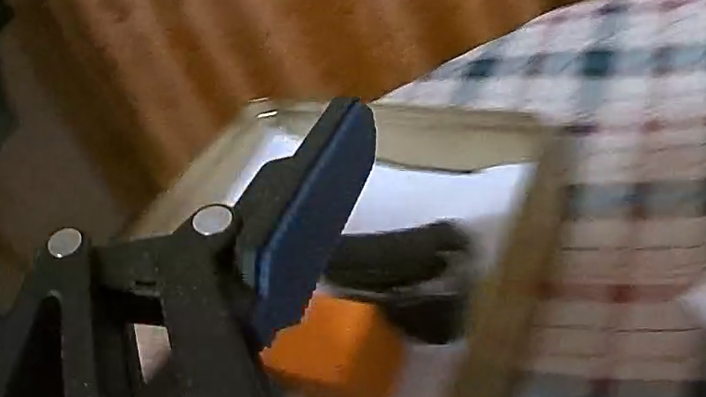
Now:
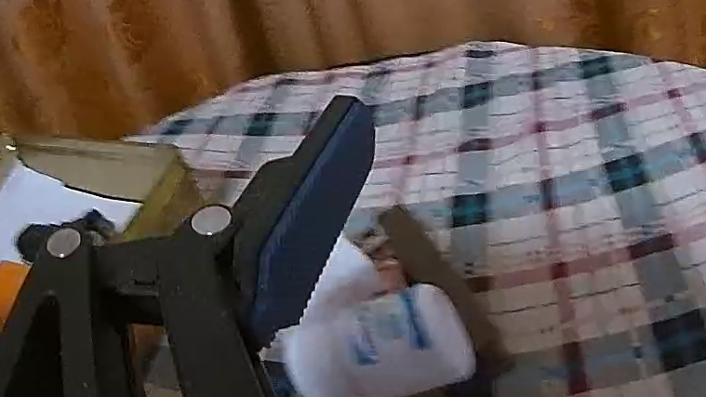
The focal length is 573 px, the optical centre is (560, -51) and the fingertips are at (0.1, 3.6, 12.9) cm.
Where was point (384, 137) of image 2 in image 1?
out of view
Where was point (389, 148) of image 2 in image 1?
out of view
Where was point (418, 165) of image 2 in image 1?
out of view
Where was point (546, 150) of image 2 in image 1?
out of view
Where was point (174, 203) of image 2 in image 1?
[545, 176]
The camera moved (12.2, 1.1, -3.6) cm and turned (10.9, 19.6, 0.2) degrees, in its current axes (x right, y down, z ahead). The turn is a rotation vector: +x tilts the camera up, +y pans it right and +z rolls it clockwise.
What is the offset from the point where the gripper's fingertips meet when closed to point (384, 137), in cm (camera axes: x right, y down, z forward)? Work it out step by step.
Same point in image 1: out of view, so can't triangulate
Depth ≈ 34.0 cm
Right of the camera ≈ -11.3 cm
Down from the camera ≈ 12.0 cm
From the fingertips = (right, down, depth) − fingertips = (-11.3, 12.0, 34.0) − (0.1, 3.6, 12.9) = (-11.4, 8.4, 21.1) cm
Between the fingers? no
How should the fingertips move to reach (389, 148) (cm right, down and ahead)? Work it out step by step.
Same point in image 1: out of view, so can't triangulate
Depth ≈ 32.9 cm
Right of the camera ≈ -10.6 cm
Down from the camera ≈ 12.4 cm
From the fingertips = (right, down, depth) − fingertips = (-10.6, 12.4, 32.9) − (0.1, 3.6, 12.9) = (-10.7, 8.8, 20.0) cm
Between the fingers? no
